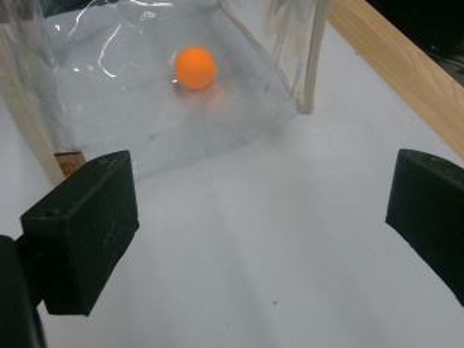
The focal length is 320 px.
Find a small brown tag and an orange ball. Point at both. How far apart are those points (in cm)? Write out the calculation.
Small brown tag: pixel (70, 160), depth ~ 21.7 cm
Orange ball: pixel (195, 63), depth ~ 30.6 cm
Difference across the image ~ 12.3 cm
Depth difference = 30.6 - 21.7 = 8.9 cm
Distance = sqrt(difference across the image**2 + depth difference**2) = sqrt(12.3**2 + 8.9**2) = 15.2 cm
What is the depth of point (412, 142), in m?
0.296
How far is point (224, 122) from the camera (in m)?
0.303
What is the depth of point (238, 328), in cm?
21.2
